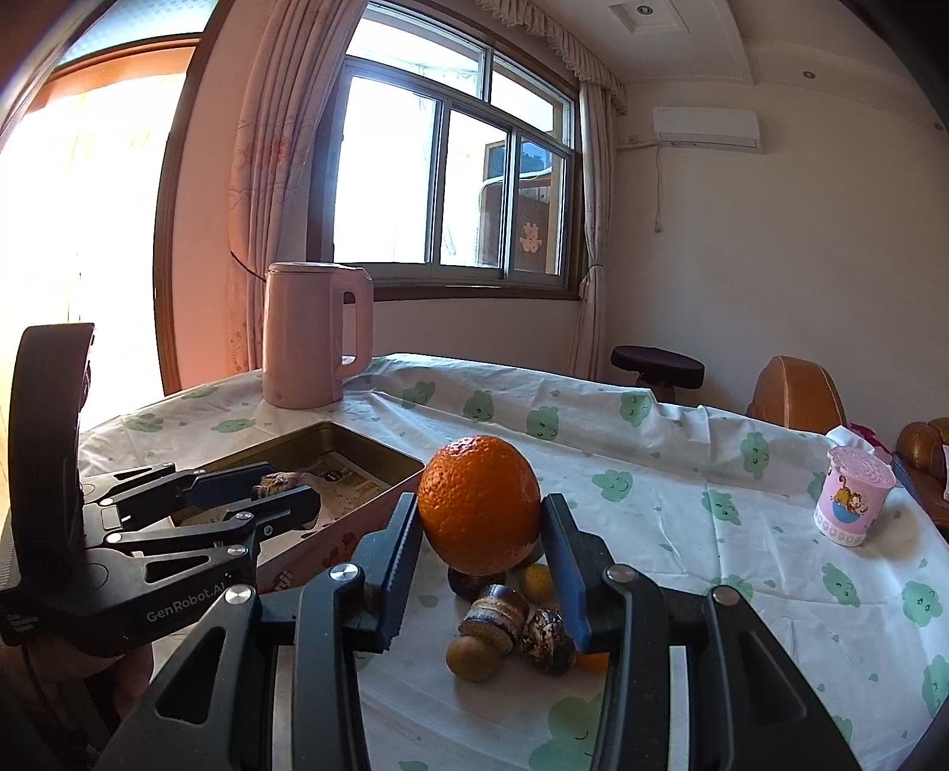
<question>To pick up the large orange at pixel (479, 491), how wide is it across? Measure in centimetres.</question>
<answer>~4 centimetres.</answer>
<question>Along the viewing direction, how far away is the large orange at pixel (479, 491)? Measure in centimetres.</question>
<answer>~10 centimetres.</answer>
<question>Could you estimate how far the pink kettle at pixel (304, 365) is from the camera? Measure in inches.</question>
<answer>~19 inches.</answer>
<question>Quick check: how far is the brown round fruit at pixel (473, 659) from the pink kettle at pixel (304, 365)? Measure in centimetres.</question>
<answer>~46 centimetres.</answer>
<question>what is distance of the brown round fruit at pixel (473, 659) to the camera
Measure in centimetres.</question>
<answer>~15 centimetres.</answer>
